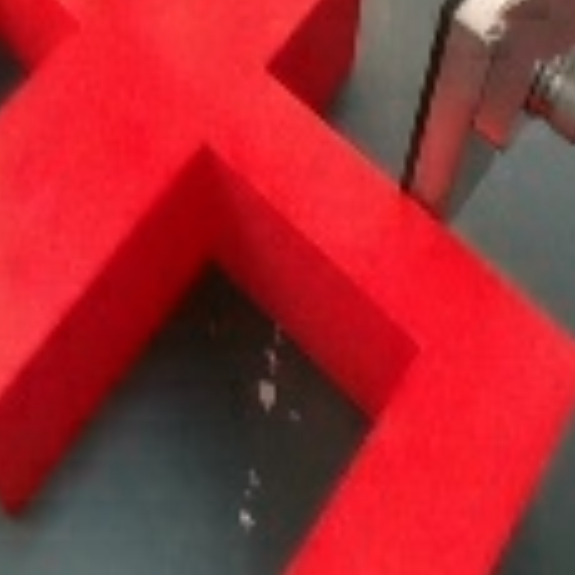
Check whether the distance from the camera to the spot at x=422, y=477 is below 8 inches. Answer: Yes
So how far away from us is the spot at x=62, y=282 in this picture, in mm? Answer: It's 119 millimetres away.
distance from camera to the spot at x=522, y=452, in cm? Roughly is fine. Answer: Depth: 11 centimetres.
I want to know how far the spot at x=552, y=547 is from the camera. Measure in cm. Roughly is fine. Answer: The spot at x=552, y=547 sits about 14 centimetres away.
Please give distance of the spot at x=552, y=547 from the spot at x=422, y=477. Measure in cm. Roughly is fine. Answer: approx 4 centimetres
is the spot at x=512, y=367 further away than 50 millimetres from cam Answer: Yes
